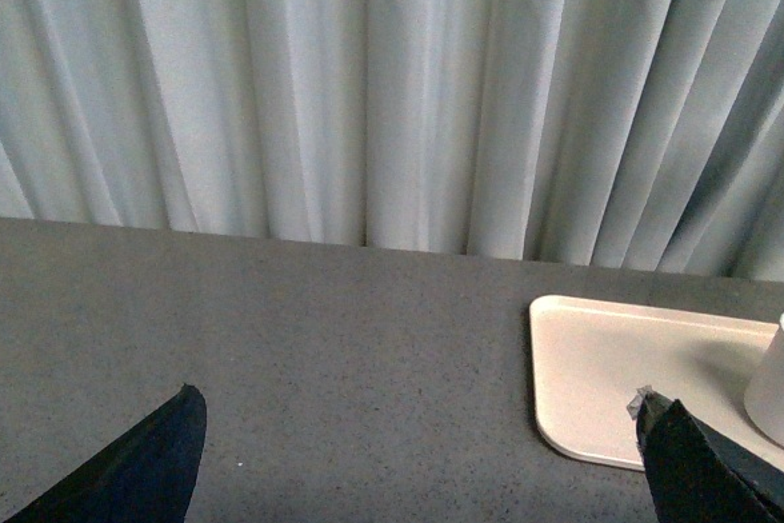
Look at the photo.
Input: fingertips to the mug at (775, 394) under 20 inches? Return JSON.
Output: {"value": true}
